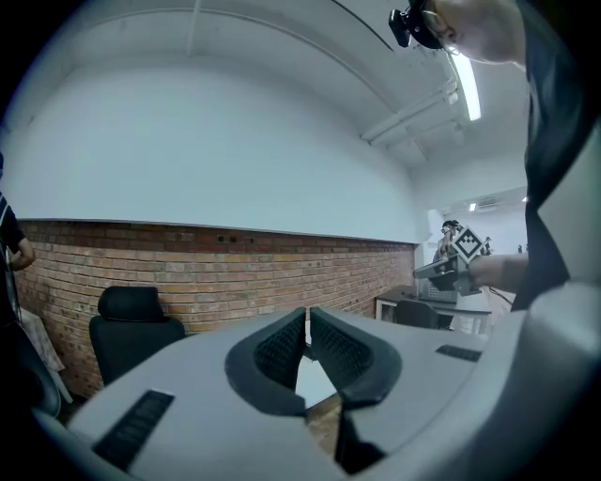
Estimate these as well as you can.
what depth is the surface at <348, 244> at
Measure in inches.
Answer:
It's about 54 inches away.
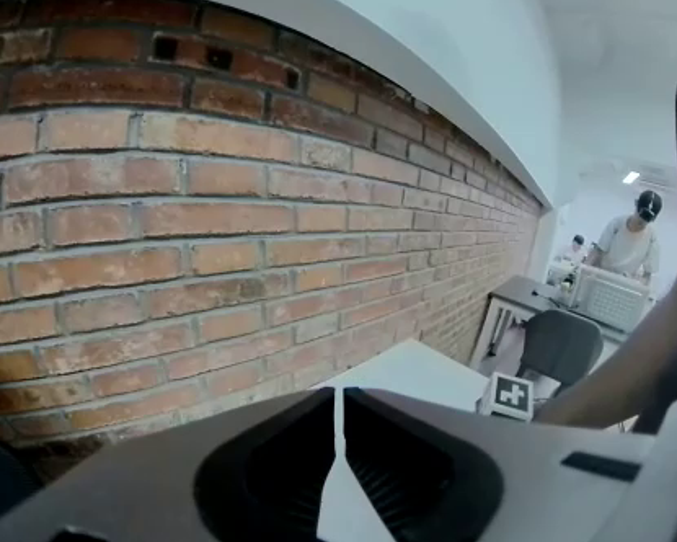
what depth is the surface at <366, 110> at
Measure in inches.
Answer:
It's about 18 inches away.
